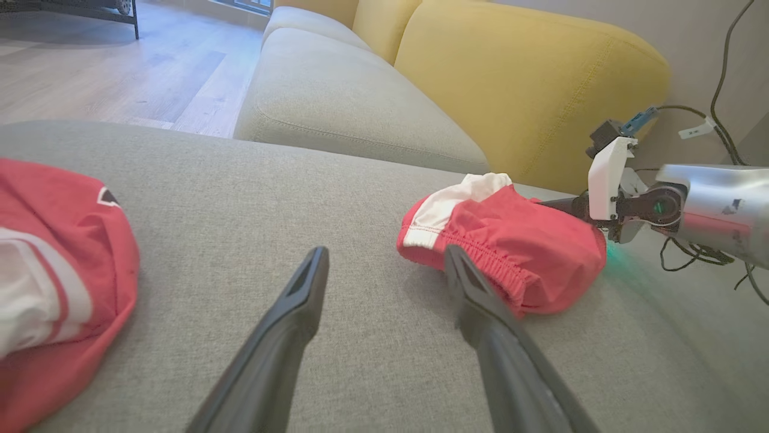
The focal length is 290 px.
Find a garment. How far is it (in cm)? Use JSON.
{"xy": [535, 248], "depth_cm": 20.7}
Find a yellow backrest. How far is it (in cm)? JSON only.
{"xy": [530, 73], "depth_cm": 68.8}
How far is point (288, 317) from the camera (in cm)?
7.5
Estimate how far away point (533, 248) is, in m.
0.207
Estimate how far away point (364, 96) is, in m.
0.697
